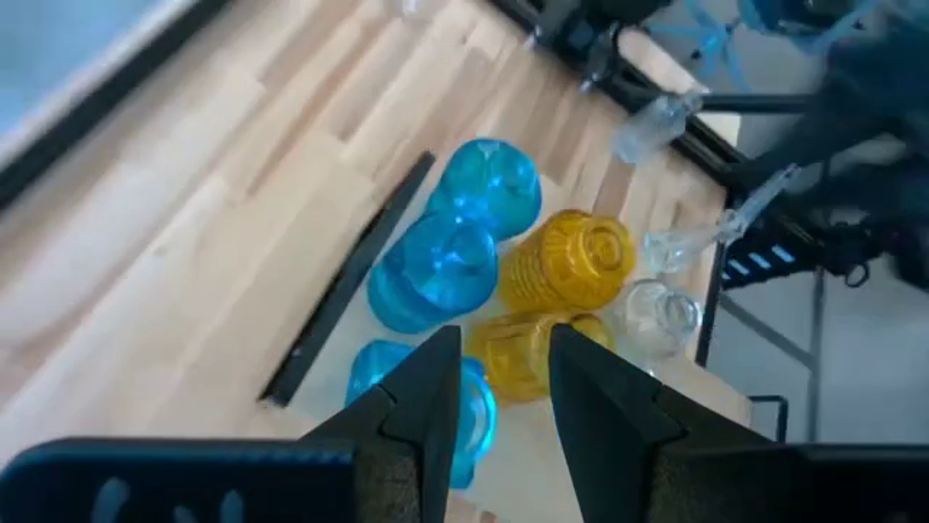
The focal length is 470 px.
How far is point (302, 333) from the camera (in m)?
0.447
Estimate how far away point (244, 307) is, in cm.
43.2
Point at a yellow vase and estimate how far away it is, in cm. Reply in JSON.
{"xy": [566, 269], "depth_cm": 31.2}
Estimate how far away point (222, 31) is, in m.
0.496
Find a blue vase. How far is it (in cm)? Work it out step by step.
Pixel: (488, 189)
Endpoints: (446, 166), (541, 209)
Apparent size = √((541 - 446)² + (209 - 166)²) = 104 px
True size ≈ 6.8 cm
Depth = focal length × true size / apparent size = 470 × 6.8 / 104 = 30.7 cm
